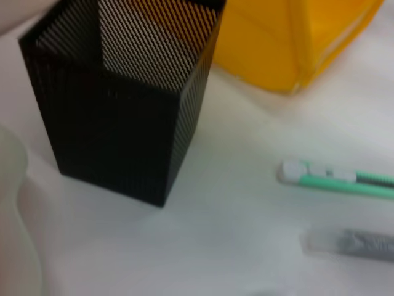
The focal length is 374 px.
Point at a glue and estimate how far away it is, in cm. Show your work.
Position in the image: (351, 242)
Edges: (346, 255), (349, 228)
Apparent size = √((349 - 346)² + (255 - 228)²) = 27 px
Actual size ≈ 1.8 cm
Depth = focal length × actual size / apparent size = 374 × 1.8 / 27 = 24.9 cm
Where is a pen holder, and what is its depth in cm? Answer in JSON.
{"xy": [124, 105], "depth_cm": 16.6}
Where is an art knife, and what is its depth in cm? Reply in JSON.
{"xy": [335, 179], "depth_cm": 25.4}
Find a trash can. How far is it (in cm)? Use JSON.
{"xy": [289, 42], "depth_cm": 24.9}
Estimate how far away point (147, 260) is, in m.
0.219
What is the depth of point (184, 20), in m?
0.206
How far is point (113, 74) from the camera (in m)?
0.152
